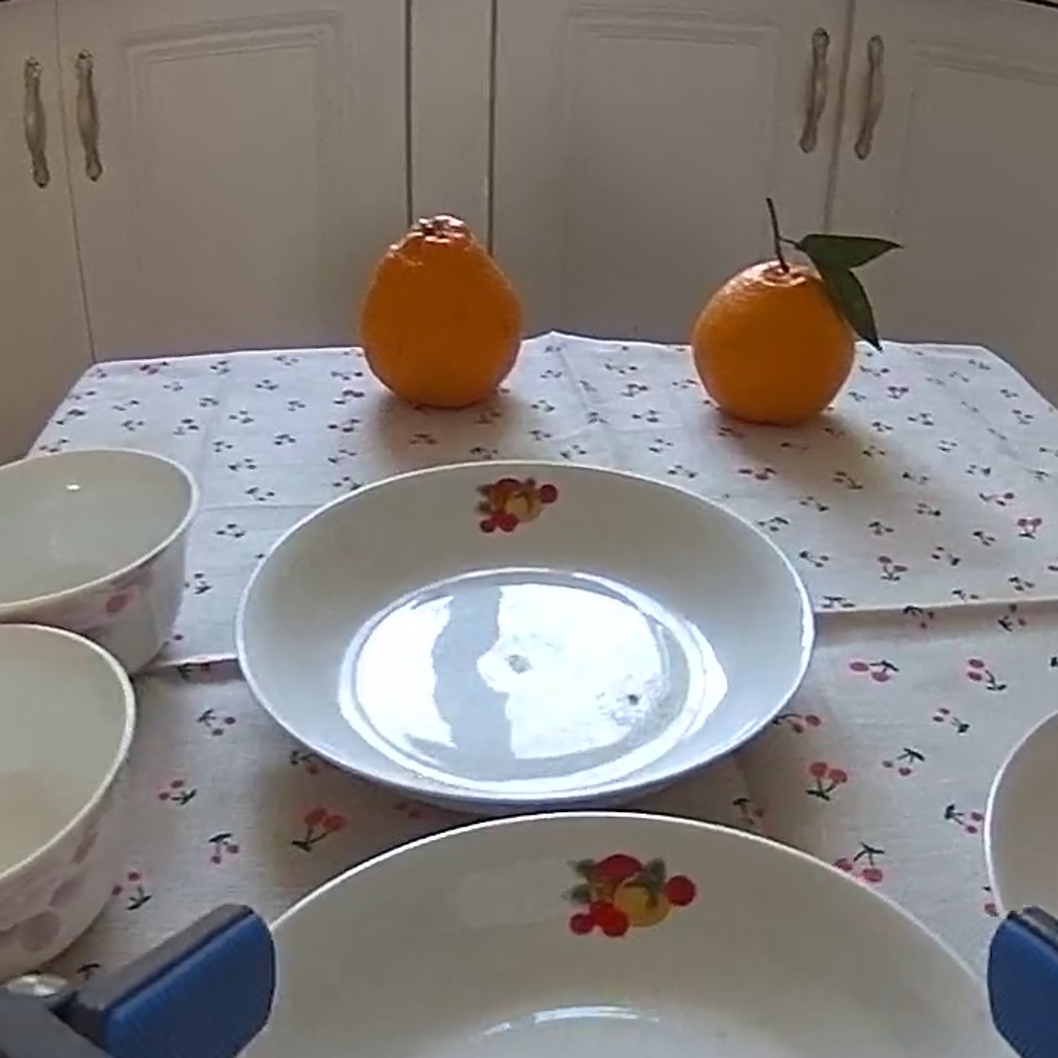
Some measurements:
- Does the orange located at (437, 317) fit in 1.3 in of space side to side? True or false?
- false
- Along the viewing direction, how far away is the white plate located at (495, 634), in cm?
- The depth is 37.2 cm.
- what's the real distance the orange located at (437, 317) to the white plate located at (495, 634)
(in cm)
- Looks like 19.8 cm.
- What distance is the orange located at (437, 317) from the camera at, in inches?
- The depth is 19.3 in.
